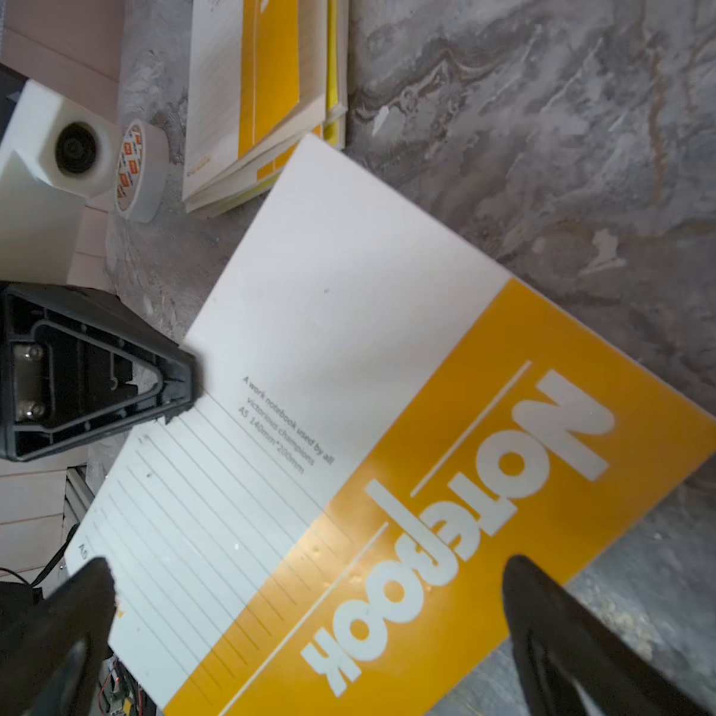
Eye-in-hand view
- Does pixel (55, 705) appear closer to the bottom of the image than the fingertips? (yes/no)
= Yes.
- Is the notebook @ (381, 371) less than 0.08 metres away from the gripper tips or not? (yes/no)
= Yes.
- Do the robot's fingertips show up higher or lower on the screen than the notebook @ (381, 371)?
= Lower.
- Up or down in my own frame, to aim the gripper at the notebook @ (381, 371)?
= Up.
